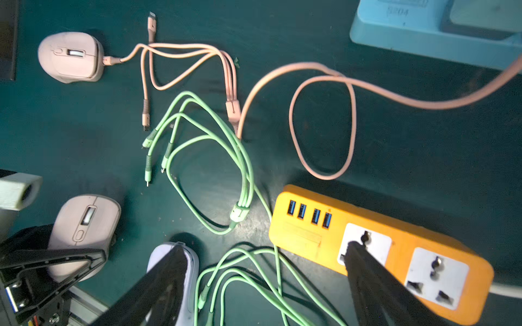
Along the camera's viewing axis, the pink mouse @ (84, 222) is 215 mm out.
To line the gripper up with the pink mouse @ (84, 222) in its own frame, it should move 209 mm to the left and 77 mm down.
